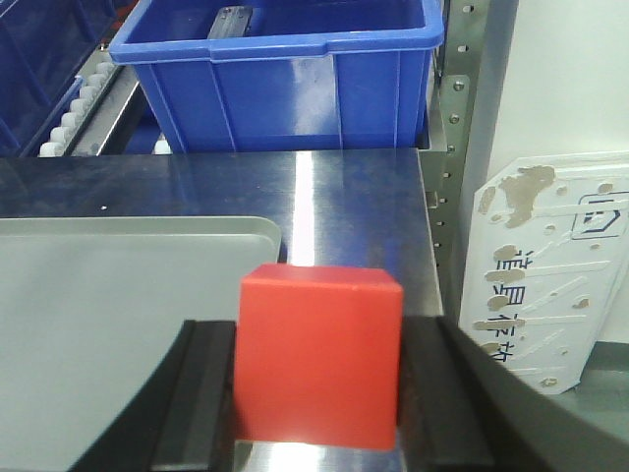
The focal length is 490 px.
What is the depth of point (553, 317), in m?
1.023
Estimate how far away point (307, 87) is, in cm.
54.0
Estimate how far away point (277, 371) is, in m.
0.100
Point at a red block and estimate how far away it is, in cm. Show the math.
Location: (317, 334)
Endpoints: (236, 351), (398, 360)
Size in the image = sqrt((398 - 236)**2 + (360 - 351)**2) = 162 px
True size ~ 3.3 cm
Depth = focal length * true size / size in the image = 490 * 3.3 / 162 = 10.0 cm
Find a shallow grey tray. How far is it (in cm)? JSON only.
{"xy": [99, 292], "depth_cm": 42.9}
